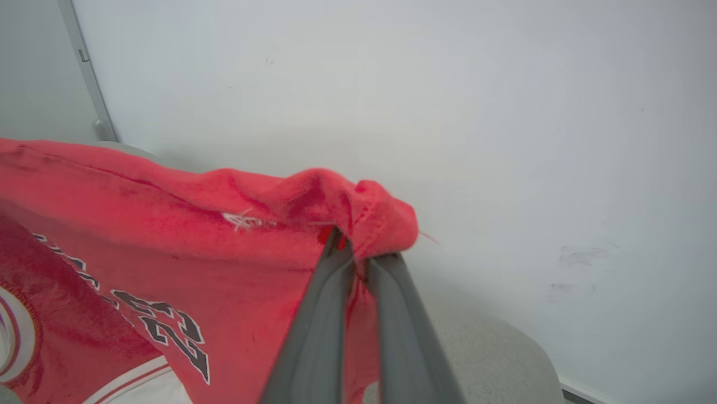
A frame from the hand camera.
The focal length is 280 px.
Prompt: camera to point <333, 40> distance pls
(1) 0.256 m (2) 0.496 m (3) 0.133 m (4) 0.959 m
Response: (2)

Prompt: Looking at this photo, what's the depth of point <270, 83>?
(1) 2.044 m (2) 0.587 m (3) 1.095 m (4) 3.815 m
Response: (2)

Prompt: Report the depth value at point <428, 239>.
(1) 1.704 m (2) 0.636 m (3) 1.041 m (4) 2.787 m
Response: (2)

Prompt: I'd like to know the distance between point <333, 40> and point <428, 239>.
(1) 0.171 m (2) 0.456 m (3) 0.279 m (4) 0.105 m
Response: (2)

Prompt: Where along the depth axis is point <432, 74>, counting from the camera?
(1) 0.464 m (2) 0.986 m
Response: (1)

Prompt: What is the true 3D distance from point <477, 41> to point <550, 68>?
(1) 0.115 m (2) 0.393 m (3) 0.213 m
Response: (1)

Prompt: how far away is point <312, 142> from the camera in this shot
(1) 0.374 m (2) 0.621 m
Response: (2)

